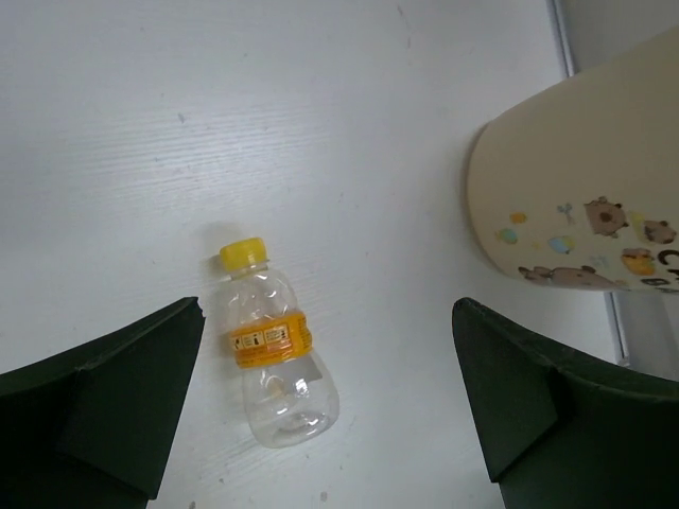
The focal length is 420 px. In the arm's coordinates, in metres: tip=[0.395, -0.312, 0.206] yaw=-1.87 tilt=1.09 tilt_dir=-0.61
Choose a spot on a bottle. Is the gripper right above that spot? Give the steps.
Bottle: at (291, 398)
Going straight down, the gripper lands at: (211, 308)
Offset right in the picture ≈ 0.060 m
Offset up in the picture ≈ -0.070 m
Picture right, in the arm's axes = (cos(yaw), sin(yaw)) = (cos(-1.87), sin(-1.87)) = (-0.295, -0.956)
Picture up, in the arm's axes = (-sin(yaw), cos(yaw)) = (0.956, -0.295)
Move = offset right * picture right + offset up * picture up = 0.060 * (-0.295, -0.956) + (-0.070) * (0.956, -0.295) = (-0.085, -0.037) m
New position = tip + move = (0.395, -0.312) + (-0.085, -0.037) = (0.310, -0.349) m
Distance to move = sqrt((-0.085)^2 + (-0.037)^2) = 0.093 m
Lined up (within 0.02 m)? 0.093 >= 0.02, so no
